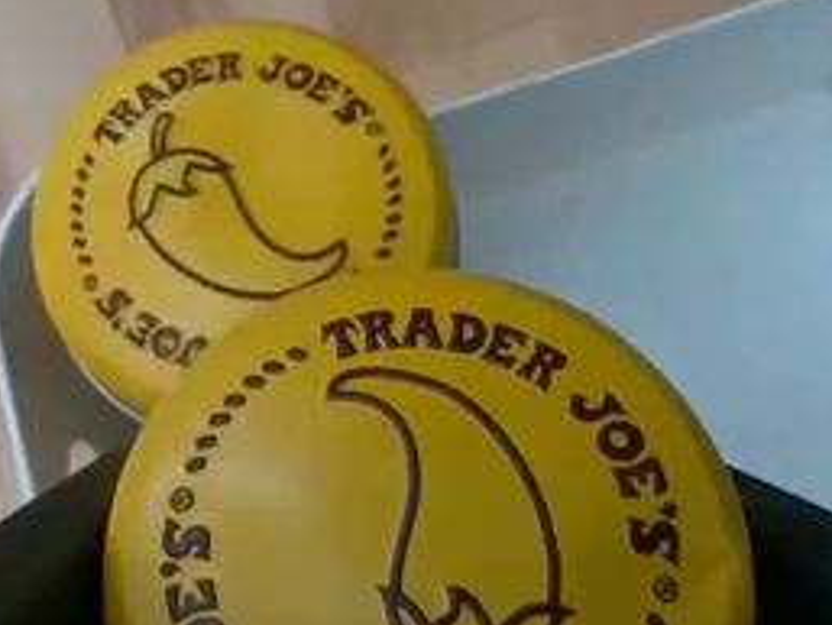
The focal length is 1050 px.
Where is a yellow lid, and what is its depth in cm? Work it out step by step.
Pixel: (428, 548)
Endpoints: (105, 579), (749, 579)
Size in the image = 749 - 105 = 644 px
True size ≈ 4.7 cm
Depth = focal length × true size / size in the image = 1050 × 4.7 / 644 = 7.7 cm
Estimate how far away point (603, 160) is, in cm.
22.1
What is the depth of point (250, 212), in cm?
11.3
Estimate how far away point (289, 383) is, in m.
0.083
